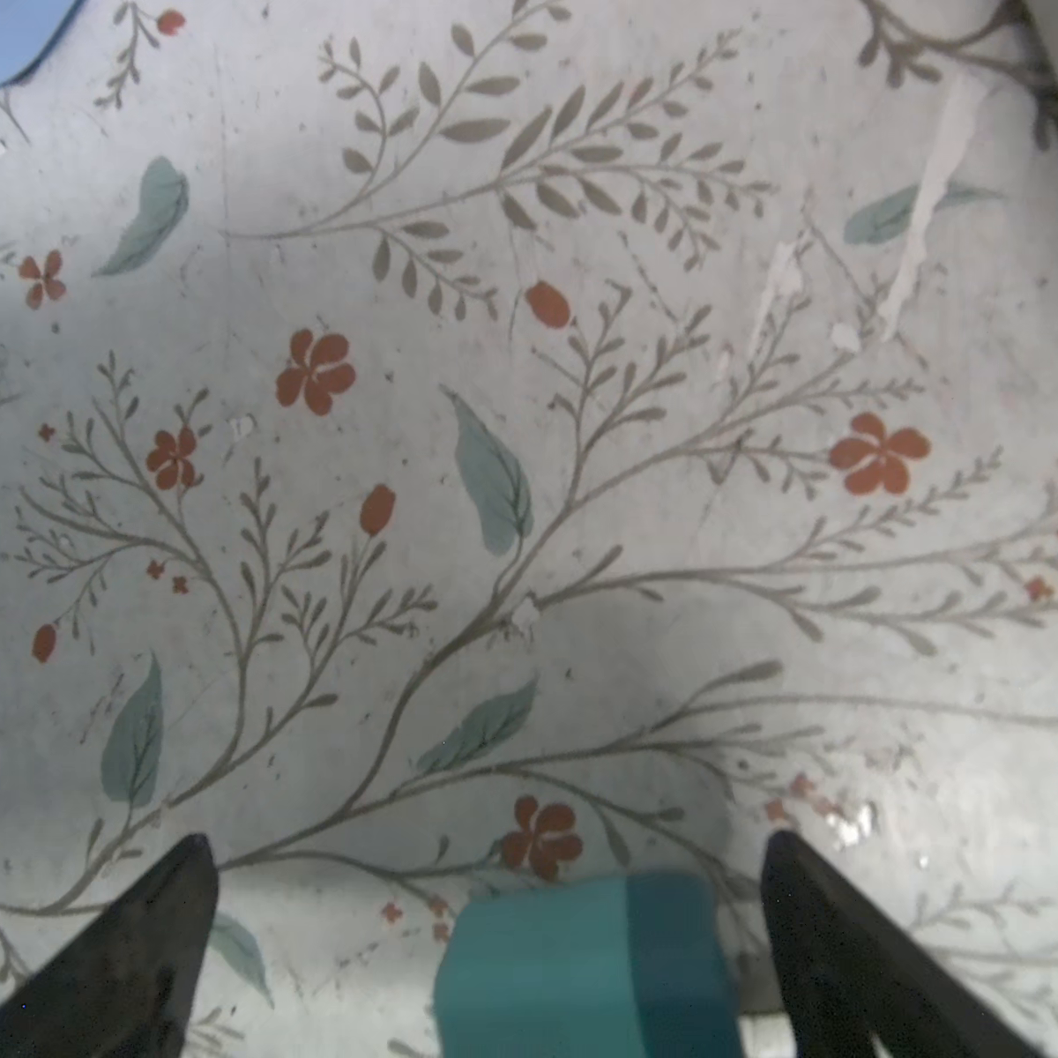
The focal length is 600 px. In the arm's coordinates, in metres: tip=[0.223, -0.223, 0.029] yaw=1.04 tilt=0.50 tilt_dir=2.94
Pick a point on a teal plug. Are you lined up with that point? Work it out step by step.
Teal plug: at (588, 971)
Going straight down, the gripper lands at: (500, 812)
Error right in the image ≈ 0.016 m
Error up in the image ≈ -0.010 m
Image right, in the arm's axes = (cos(yaw), sin(yaw)) = (cos(1.04), sin(1.04)) = (0.506, 0.862)
Image up, in the arm's axes = (-sin(yaw), cos(yaw)) = (-0.862, 0.506)
Move = error right * image right + error up * image up = 0.016 * (0.506, 0.862) + (-0.010) * (-0.862, 0.506) = (0.017, 0.009) m
Target = tip + move = (0.223, -0.223) + (0.017, 0.009) = (0.240, -0.214) m
Distance to move = sqrt(0.017^2 + 0.009^2) = 0.019 m
Lined up (within 0.02 m)? 0.019 < 0.02, so yes
